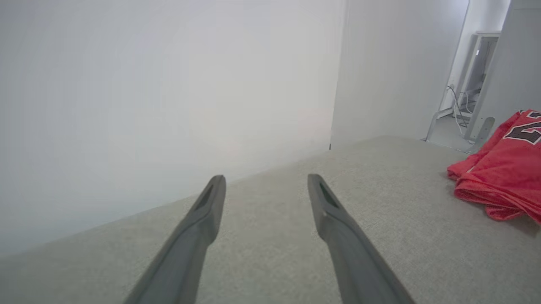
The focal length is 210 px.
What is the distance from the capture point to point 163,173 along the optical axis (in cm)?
44.3
